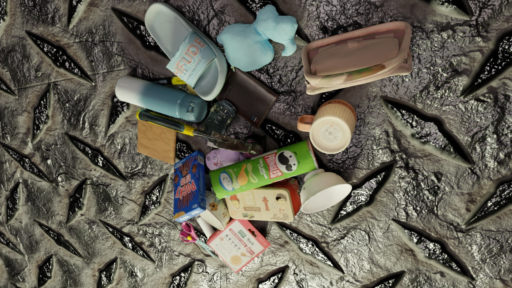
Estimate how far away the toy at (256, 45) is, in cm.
74.3
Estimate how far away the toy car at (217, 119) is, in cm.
84.8
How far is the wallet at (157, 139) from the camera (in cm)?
93.5
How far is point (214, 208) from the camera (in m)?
0.88
